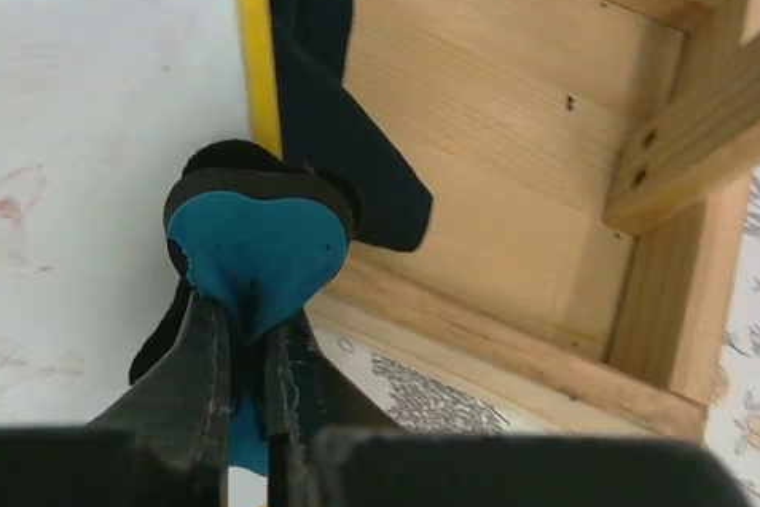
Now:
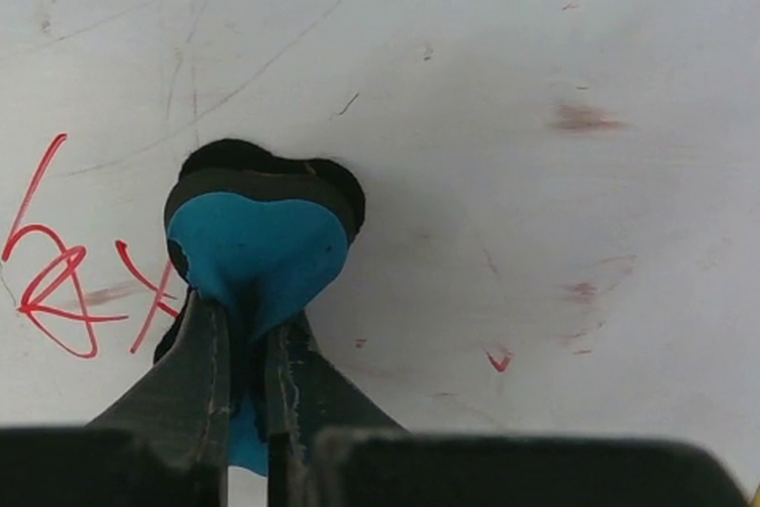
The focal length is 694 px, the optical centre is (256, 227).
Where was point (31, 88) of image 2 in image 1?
out of view
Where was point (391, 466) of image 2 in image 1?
on the gripper
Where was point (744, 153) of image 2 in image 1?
[89, 45]
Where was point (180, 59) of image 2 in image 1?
out of view
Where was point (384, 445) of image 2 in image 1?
on the gripper
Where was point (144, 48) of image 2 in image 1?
out of view
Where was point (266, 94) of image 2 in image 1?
out of view
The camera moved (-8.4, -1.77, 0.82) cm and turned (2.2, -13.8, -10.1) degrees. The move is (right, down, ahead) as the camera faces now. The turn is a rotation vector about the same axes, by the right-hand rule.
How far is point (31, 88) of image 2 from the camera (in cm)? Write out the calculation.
Match in image 1: out of view, so can't triangulate
Depth ≈ 13.2 cm
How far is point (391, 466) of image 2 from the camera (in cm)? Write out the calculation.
Match in image 1: it moves with the camera, so can't triangulate
Depth ≈ 3.3 cm
